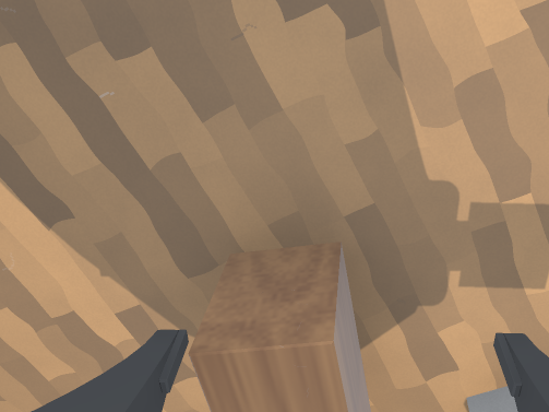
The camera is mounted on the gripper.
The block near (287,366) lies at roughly 0.143 m from the camera.
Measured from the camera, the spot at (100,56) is 0.167 m away.
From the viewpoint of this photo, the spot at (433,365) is 0.203 m away.
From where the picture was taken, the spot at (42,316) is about 0.219 m away.
